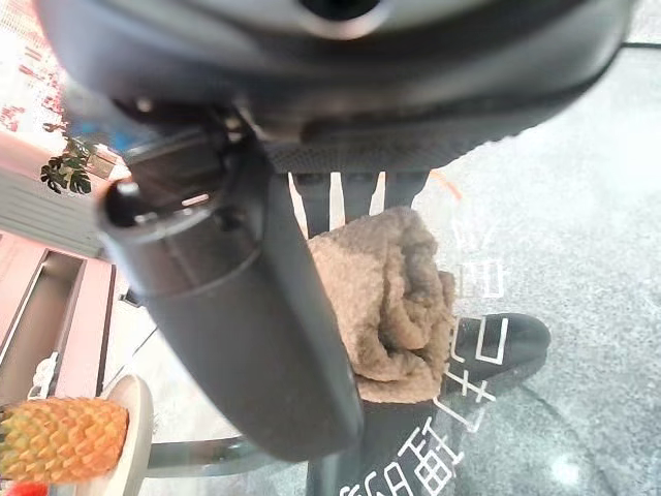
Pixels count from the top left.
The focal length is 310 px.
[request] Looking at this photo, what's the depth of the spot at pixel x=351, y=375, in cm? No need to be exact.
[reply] approximately 9 centimetres
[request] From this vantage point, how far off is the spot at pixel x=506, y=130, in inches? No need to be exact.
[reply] approximately 2 inches
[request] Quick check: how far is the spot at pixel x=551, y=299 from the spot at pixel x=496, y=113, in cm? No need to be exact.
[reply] approximately 54 centimetres
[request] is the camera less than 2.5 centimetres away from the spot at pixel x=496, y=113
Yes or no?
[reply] no
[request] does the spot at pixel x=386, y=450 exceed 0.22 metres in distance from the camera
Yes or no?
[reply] no
